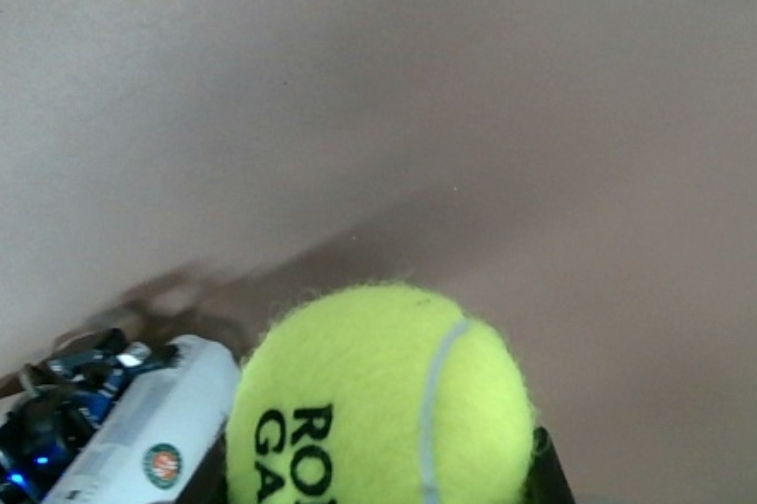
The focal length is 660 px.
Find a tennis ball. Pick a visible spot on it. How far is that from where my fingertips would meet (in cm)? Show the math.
Where the fingertips would meet: pixel (384, 455), depth ≈ 16.4 cm
Tennis ball: pixel (380, 426), depth ≈ 11.9 cm
Ahead = object depth - fingertip depth = 11.9 - 16.4 = -4.5 cm
Right of the fingertips ≈ 0.2 cm
Down from the fingertips ≈ -2.2 cm
Distance = √(ahead² + right² + down²) = √((-4.5)² + 0.2² + (-2.2)²) = 5.0 cm
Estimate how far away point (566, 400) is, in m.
0.577
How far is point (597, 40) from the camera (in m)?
0.405
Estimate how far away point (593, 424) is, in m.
0.593
